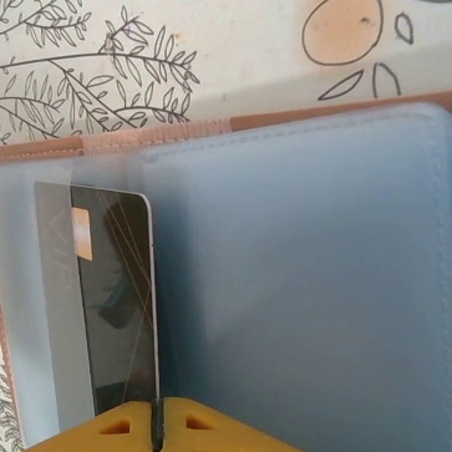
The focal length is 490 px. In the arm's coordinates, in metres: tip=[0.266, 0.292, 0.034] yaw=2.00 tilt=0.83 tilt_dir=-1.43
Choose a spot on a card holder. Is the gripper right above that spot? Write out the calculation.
Card holder: pixel (316, 311)
Where the gripper would land: (210, 397)
Offset right in the picture: about 0.022 m
Offset up in the picture: about 0.025 m
Picture right, in the arm's axes = (cos(yaw), sin(yaw)) = (cos(2.00), sin(2.00)) = (-0.416, 0.909)
Picture up, in the arm's axes = (-sin(yaw), cos(yaw)) = (-0.909, -0.416)
Move = offset right * picture right + offset up * picture up = 0.022 * (-0.416, 0.909) + 0.025 * (-0.909, -0.416) = (-0.032, 0.010) m
Target = tip + move = (0.266, 0.292) + (-0.032, 0.010) = (0.234, 0.302) m
Distance to move = sqrt((-0.032)^2 + 0.010^2) = 0.034 m
Lined up (within 0.02 m)? 0.034 >= 0.02, so no
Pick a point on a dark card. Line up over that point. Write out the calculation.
Dark card: pixel (116, 311)
Where the gripper would land: (210, 397)
Offset right in the picture: about -0.020 m
Offset up in the picture: about 0.016 m
Picture right, in the arm's axes = (cos(yaw), sin(yaw)) = (cos(2.00), sin(2.00)) = (-0.416, 0.909)
Picture up, in the arm's axes = (-sin(yaw), cos(yaw)) = (-0.909, -0.416)
Move = offset right * picture right + offset up * picture up = -0.020 * (-0.416, 0.909) + 0.016 * (-0.909, -0.416) = (-0.006, -0.025) m
Target = tip + move = (0.266, 0.292) + (-0.006, -0.025) = (0.260, 0.267) m
Distance to move = sqrt((-0.006)^2 + (-0.025)^2) = 0.026 m
Lined up before the move (within 0.02 m)? 0.026 >= 0.02, so no
